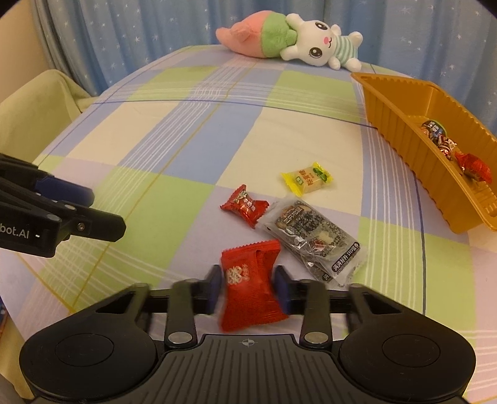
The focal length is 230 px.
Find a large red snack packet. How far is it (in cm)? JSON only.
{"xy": [252, 286], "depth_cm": 14.4}
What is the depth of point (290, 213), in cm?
18.2
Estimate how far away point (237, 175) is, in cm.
24.1
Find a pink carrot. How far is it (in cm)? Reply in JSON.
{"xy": [251, 35], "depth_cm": 40.4}
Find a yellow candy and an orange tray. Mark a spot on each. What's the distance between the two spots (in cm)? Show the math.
Yellow candy: pixel (307, 179), depth ≈ 21.7 cm
Orange tray: pixel (404, 140), depth ≈ 21.9 cm
Offset across the image ≈ 13.8 cm
Depth offset = 21.9 - 21.7 = 0.2 cm
Straight-line distance = sqrt(offset across the image^2 + depth offset^2) = sqrt(13.8^2 + 0.2^2) = 13.8 cm
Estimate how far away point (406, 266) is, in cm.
16.7
